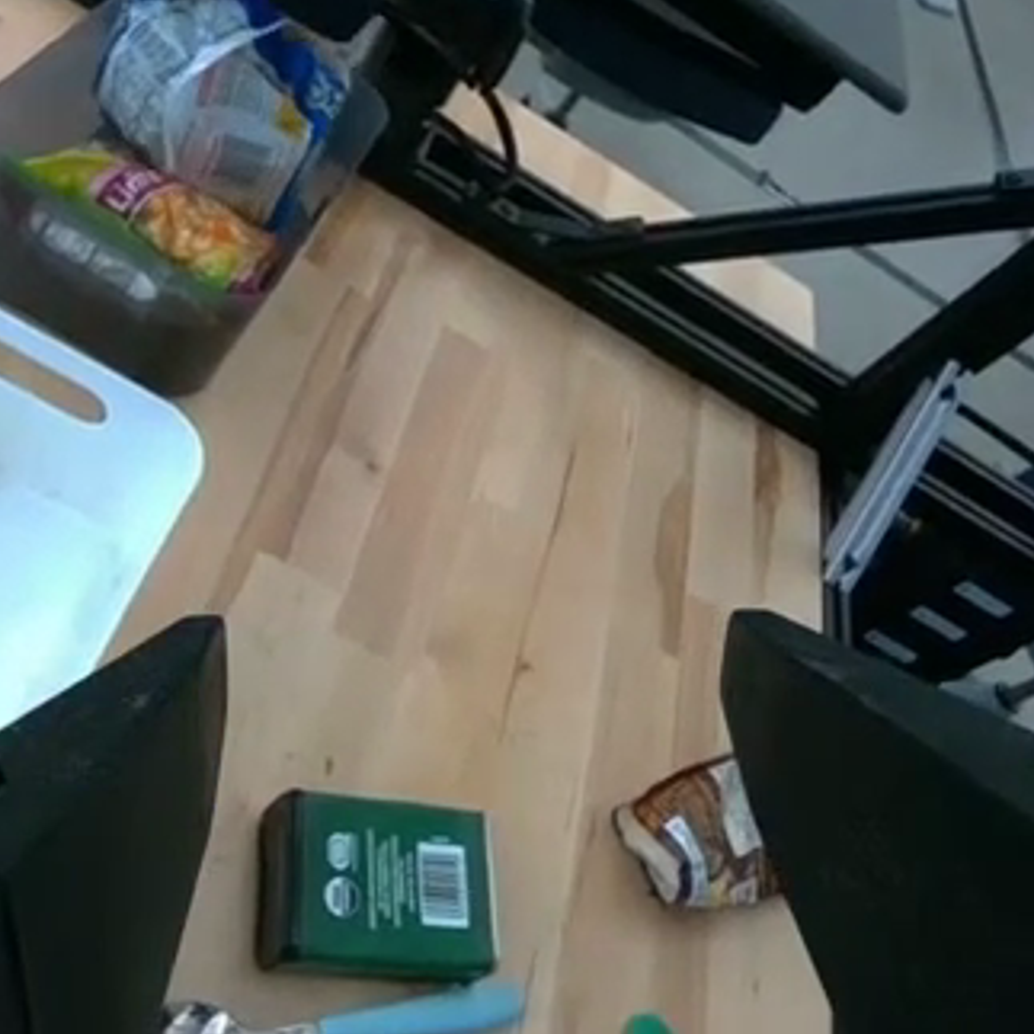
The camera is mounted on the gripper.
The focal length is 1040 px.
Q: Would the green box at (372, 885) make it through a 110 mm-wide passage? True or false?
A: True.
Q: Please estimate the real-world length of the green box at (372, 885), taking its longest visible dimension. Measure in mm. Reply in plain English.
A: In the real world, the longest dimension of the green box at (372, 885) is about 85 mm.
